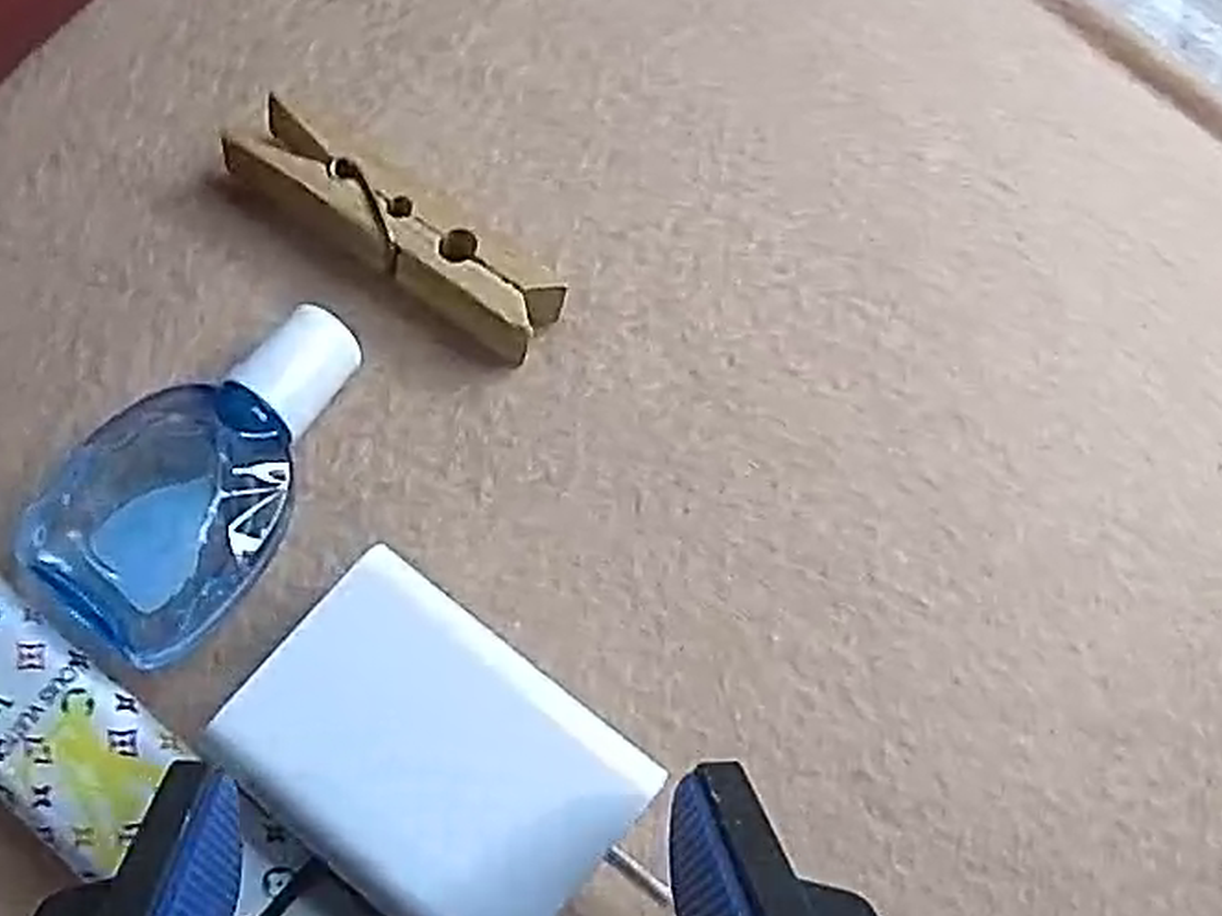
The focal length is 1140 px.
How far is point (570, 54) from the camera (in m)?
0.195
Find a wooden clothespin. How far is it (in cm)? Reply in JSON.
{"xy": [308, 168], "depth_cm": 17.0}
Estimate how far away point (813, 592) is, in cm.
16.4
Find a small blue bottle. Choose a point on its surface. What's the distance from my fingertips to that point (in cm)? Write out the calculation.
Where the fingertips would meet: pixel (461, 812), depth ≈ 12.9 cm
Small blue bottle: pixel (164, 509), depth ≈ 15.1 cm
Forward = object depth - fingertip depth = 15.1 - 12.9 = 2.2 cm
Right of the fingertips ≈ -4.0 cm
Down from the fingertips ≈ -3.5 cm
Total distance = √(forward² + right² + down²) = √(2.2² + (-4.0)² + (-3.5)²) = 5.8 cm
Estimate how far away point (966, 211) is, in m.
0.190
